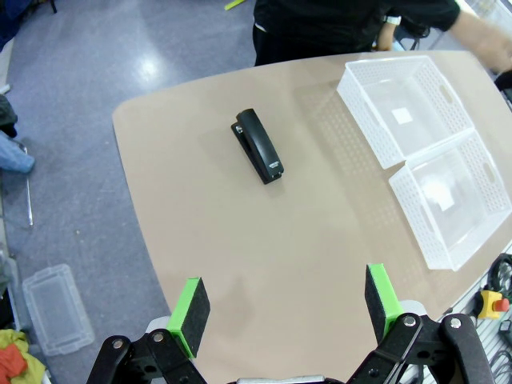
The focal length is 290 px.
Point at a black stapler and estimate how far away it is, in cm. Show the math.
Location: (248, 128)
Endpoints: (239, 113), (276, 178)
Apparent span = √((276 − 239)² + (178 − 113)²) = 75 px
Real span ≈ 11.6 cm
Distance = focal length × real span ÷ apparent span = 290 × 11.6 ÷ 75 = 44.9 cm
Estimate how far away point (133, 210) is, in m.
1.317
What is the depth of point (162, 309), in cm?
120.2
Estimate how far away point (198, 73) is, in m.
1.608
